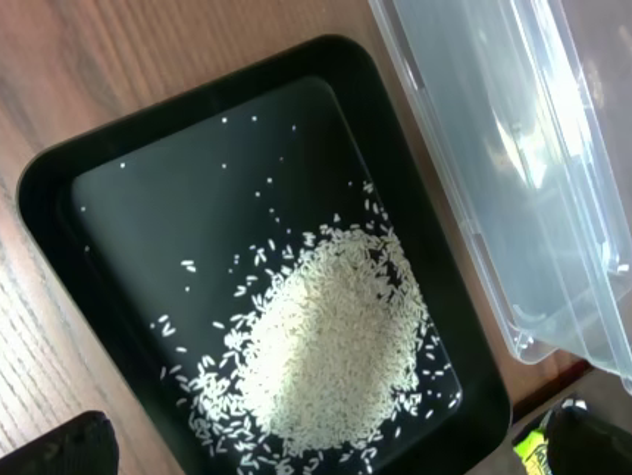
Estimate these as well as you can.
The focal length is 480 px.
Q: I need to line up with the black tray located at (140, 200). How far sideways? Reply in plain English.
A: The side offset from the fingertips to the black tray located at (140, 200) works out to 9.9 centimetres to the left.
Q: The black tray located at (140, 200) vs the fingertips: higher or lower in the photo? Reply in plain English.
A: The black tray located at (140, 200) is higher in the photo.
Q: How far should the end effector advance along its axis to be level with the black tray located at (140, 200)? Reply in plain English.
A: Along the gripper's pointing direction, the black tray located at (140, 200) lies ahead of the fingertips by 17.1 centimetres.
